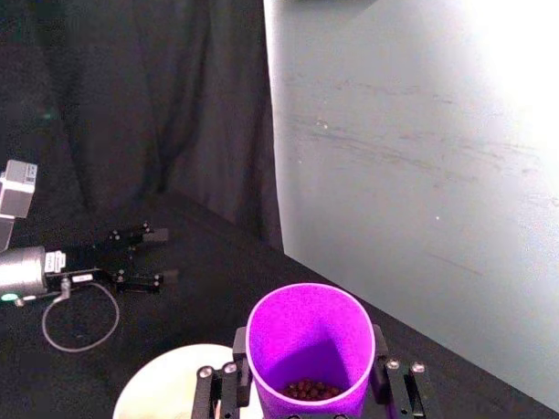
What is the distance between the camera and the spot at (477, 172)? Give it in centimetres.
Depth: 66.3 centimeters.
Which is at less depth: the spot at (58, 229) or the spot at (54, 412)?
That's the spot at (54, 412).
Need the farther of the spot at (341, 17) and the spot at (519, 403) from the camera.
That would be the spot at (341, 17).
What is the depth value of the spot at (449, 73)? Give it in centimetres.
It's 65.0 centimeters away.
